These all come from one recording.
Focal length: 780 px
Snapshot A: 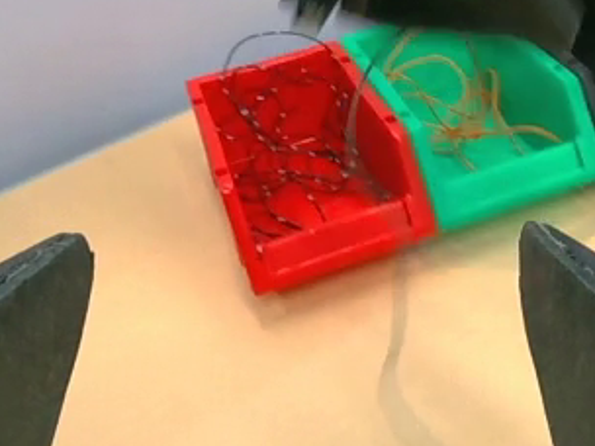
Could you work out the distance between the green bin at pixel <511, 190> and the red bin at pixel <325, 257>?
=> 12.6 centimetres
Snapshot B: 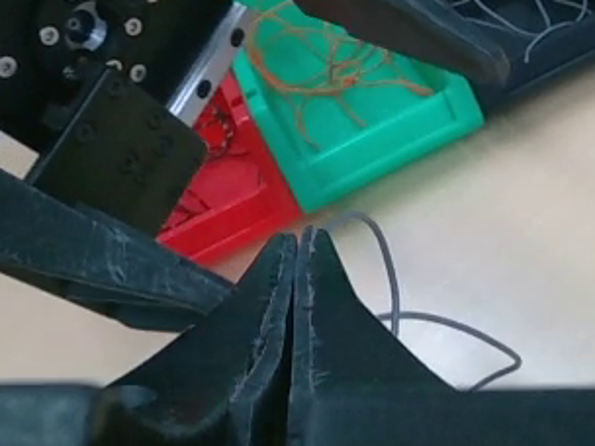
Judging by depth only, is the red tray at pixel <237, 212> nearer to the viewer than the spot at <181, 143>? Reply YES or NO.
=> NO
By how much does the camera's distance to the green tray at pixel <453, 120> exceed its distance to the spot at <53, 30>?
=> 24.3 centimetres
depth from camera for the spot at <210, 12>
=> 23.1 centimetres
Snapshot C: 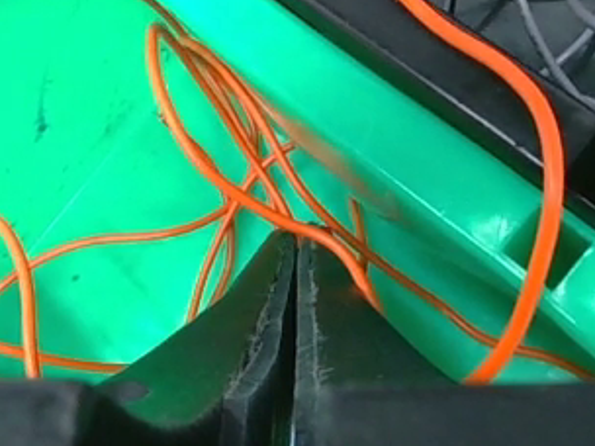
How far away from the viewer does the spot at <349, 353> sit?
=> 8.8 centimetres
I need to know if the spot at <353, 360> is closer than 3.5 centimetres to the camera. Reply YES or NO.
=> NO
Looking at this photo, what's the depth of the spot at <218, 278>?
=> 23.5 centimetres
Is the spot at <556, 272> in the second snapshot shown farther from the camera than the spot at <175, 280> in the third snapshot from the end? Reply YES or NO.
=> NO
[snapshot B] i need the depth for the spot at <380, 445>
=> 3.3 centimetres
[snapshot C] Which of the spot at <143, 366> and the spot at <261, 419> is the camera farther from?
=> the spot at <143, 366>
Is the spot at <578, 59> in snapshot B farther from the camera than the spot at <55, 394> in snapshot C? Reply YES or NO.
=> YES
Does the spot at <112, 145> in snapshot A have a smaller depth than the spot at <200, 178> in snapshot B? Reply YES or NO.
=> NO
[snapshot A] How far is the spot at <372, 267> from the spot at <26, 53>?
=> 35.7 centimetres
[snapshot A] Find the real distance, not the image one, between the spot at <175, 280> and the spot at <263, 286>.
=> 8.5 centimetres
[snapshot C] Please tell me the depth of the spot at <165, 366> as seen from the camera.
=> 8.4 centimetres
